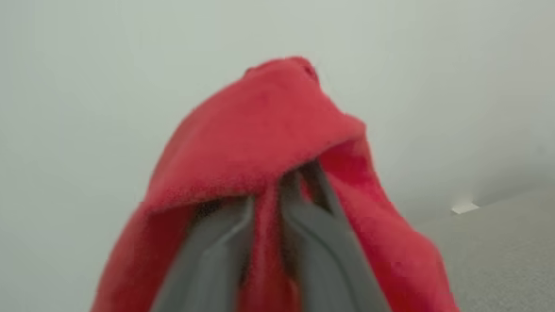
distance between the surface at (58, 128) and the surface at (534, 242) (inches) ... 25
distance camera to the surface at (452, 123) (inches) ... 40
the surface at (35, 6) distance from lens (inches) ... 19
the surface at (58, 266) to the surface at (35, 6) straight line (inches) ... 14
depth reading for the surface at (58, 266) (inches) ... 25
depth offset the surface at (436, 76) relative to the surface at (534, 242) (inches) ... 11
